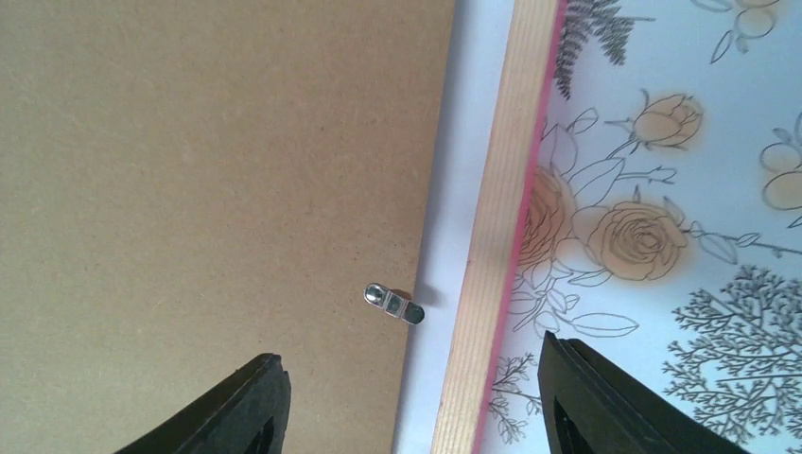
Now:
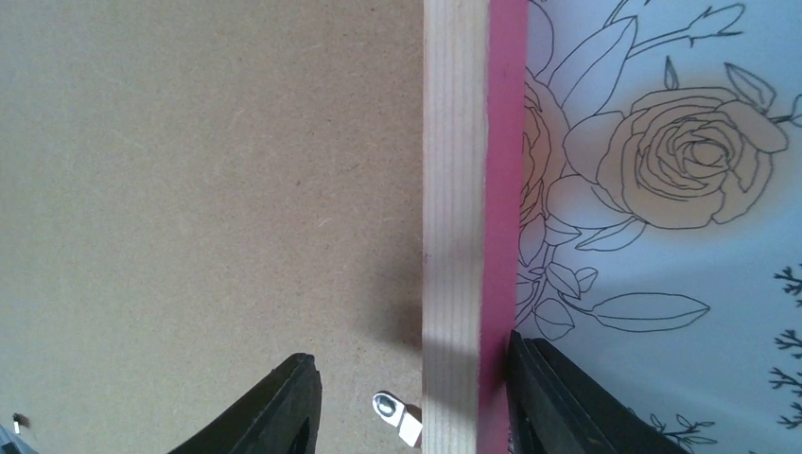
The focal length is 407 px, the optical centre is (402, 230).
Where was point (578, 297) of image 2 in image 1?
[564, 312]
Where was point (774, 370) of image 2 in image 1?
[664, 362]
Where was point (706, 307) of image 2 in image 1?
[637, 325]
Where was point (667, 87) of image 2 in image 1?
[634, 201]
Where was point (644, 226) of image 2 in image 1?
[610, 275]
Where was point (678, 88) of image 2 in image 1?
[639, 203]
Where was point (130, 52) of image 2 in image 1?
[210, 58]
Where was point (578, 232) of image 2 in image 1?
[571, 272]
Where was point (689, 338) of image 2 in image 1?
[625, 342]
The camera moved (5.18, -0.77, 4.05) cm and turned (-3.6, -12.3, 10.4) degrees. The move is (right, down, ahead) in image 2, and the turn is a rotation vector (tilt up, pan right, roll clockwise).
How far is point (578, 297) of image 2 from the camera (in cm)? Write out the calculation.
In image 1: (564, 312)
Lens distortion: small
Without the rotation = (564, 312) rotated by (3.6, 12.3, -10.4) degrees = (686, 252)
Parallax in x = 686 - 578 = 108 px
Pixels from centre = 686 - 402 = 284 px
Depth = (focal length · move right - pixels from centre · move ahead) / parallax = (407 · 5.18 - 284 · 4.05) / 108 = (2108.26 - 1150.2) / 108 = 958.06 / 108 = 8.9 cm
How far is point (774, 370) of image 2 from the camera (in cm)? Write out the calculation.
In image 1: (664, 362)
Lens distortion: small
Without the rotation = (664, 362) rotated by (3.6, 12.3, -10.4) degrees = (826, 290)
Parallax in y = 290 - 370 = -80 px
Pixels from centre = 290 - 230 = 60 px
Depth = (focal length · move down - pixels from centre · move ahead) / parallax = (407 · (-0.77) - 60 · 4.05) / (-80) = (-313.39 - 243) / (-80) = -556.39 / (-80) = 7.0 cm
